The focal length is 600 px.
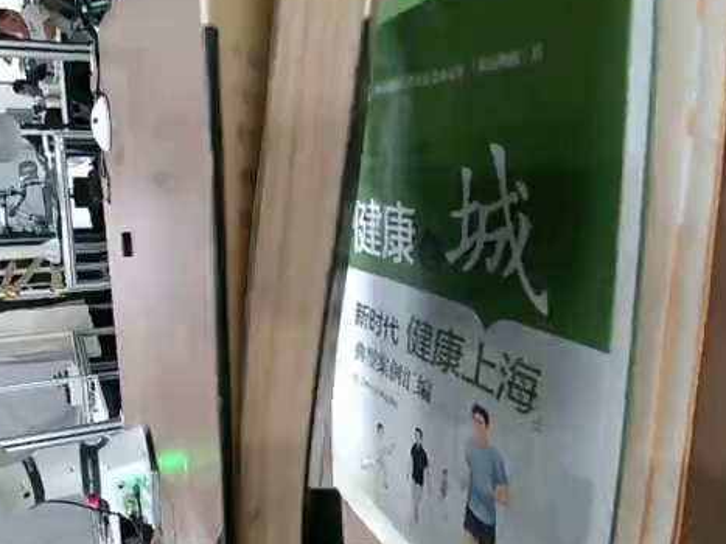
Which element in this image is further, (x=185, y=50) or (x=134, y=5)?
(x=134, y=5)

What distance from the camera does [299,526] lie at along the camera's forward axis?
0.319 ft

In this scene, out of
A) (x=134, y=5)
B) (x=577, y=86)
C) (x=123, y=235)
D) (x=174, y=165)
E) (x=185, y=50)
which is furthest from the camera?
(x=123, y=235)

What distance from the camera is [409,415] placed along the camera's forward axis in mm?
250

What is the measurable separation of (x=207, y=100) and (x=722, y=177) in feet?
0.502

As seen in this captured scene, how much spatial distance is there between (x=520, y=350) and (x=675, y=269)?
0.159 feet

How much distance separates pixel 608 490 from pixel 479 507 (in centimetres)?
5.6

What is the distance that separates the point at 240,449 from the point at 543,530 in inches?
5.15

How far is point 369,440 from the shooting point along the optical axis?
0.283 m

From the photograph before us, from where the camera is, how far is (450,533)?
0.746ft

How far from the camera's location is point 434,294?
0.749 feet

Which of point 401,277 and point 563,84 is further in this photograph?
point 401,277

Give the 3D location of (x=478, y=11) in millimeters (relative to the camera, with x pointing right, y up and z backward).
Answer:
(35, 81, -193)

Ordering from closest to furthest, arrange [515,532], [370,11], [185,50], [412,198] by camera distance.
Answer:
[370,11] < [515,532] < [412,198] < [185,50]

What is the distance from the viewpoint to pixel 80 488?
121.5cm

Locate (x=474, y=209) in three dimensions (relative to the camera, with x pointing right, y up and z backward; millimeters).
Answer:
(37, 21, -203)

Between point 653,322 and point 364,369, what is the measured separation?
0.143 meters

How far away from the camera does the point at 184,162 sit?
30.62 inches

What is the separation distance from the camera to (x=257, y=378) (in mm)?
89

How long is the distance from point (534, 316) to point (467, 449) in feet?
0.203

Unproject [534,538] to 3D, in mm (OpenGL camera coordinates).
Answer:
(54, -84, -188)

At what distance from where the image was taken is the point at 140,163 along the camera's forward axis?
112.8 cm

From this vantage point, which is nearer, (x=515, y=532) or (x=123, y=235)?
(x=515, y=532)
